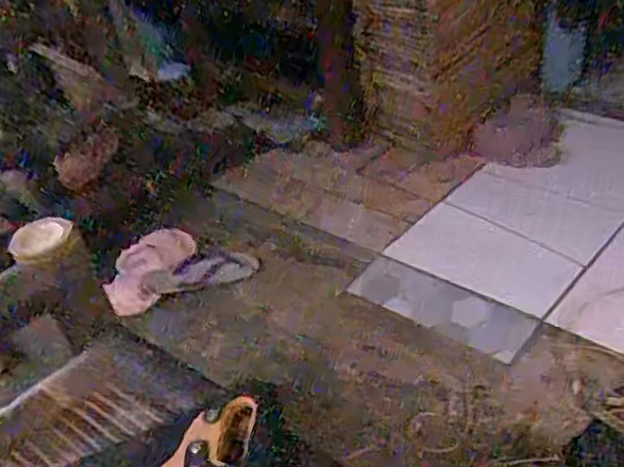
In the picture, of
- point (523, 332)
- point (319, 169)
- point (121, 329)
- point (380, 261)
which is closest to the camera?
point (121, 329)

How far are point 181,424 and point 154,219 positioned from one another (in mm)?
686

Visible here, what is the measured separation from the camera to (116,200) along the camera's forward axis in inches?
52.18

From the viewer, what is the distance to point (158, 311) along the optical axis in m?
1.362

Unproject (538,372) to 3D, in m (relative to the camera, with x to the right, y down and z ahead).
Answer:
(0.377, 0.230, 1.063)

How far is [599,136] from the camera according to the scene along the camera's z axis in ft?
3.982

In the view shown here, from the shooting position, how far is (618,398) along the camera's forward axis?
974 millimetres

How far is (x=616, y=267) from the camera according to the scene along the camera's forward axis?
3.878 ft

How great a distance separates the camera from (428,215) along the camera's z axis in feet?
4.523

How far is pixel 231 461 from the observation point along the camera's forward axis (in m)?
0.697

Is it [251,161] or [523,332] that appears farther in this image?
[251,161]

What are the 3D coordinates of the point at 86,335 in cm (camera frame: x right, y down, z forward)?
(-29.2, 13.7, 90.2)

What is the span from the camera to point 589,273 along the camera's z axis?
119.6cm

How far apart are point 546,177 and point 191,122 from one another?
67.5 centimetres

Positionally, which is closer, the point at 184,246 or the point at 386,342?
the point at 386,342

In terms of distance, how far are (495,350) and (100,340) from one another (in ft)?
2.079

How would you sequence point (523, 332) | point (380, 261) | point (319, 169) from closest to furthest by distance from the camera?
1. point (523, 332)
2. point (380, 261)
3. point (319, 169)

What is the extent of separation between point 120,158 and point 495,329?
75.0 cm

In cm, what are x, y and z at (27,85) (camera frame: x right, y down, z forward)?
(-45.4, -23.2, 118.1)

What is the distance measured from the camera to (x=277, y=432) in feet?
2.396

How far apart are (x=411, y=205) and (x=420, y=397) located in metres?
0.475

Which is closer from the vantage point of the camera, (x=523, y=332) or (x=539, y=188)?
(x=523, y=332)

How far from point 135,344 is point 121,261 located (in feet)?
1.751
